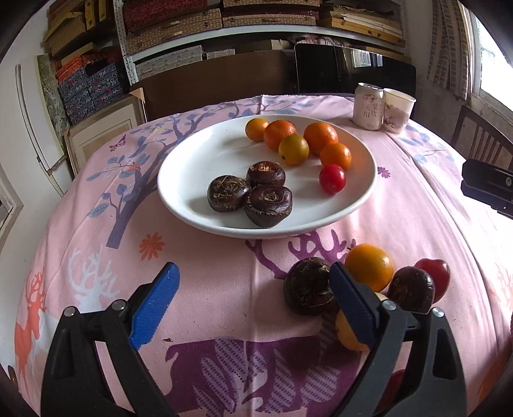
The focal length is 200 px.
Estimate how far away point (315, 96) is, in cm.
47.5
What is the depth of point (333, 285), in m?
0.101
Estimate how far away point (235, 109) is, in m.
0.422
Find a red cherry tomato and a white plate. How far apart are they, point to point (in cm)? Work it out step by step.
Red cherry tomato: pixel (332, 179), depth ≈ 18.4 cm
White plate: pixel (198, 205), depth ≈ 20.1 cm
Offset in the image plane ≈ 13.8 cm
Depth offset = 20.1 - 18.4 = 1.7 cm
Straight-line distance = sqrt(offset in the image plane^2 + depth offset^2) = sqrt(13.8^2 + 1.7^2) = 13.9 cm
